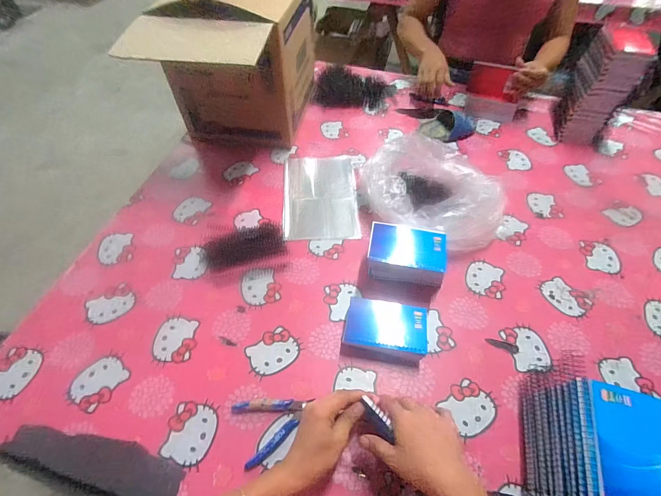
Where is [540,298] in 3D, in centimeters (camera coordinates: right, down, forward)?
(40.4, 9.7, 64.5)

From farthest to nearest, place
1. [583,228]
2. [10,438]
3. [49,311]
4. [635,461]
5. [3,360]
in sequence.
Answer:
1. [583,228]
2. [49,311]
3. [3,360]
4. [10,438]
5. [635,461]

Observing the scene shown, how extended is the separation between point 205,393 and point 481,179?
65.7 centimetres

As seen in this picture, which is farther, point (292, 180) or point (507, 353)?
point (292, 180)

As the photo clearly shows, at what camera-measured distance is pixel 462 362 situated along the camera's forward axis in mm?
568

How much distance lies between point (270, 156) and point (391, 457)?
720 millimetres

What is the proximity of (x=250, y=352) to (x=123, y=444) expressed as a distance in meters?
0.218

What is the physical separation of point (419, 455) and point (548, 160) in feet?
2.726

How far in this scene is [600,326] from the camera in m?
0.613

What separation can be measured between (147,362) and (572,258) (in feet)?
2.766

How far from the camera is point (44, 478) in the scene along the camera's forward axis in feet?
1.608

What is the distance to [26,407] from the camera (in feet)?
1.708

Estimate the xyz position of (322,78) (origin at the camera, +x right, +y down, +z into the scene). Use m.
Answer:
(-0.025, -0.541, 1.067)

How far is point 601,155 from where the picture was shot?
2.987ft

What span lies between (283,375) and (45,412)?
368 millimetres

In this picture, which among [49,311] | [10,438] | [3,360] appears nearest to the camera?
[10,438]

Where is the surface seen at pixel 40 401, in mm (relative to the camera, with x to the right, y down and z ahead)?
(-456, 241, 528)

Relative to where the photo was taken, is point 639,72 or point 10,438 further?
point 639,72

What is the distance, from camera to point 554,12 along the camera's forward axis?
0.989 metres

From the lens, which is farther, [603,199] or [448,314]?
[603,199]

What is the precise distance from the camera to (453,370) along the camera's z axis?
1.840 ft

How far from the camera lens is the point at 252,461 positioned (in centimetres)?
47.7

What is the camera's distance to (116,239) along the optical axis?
28.42 inches
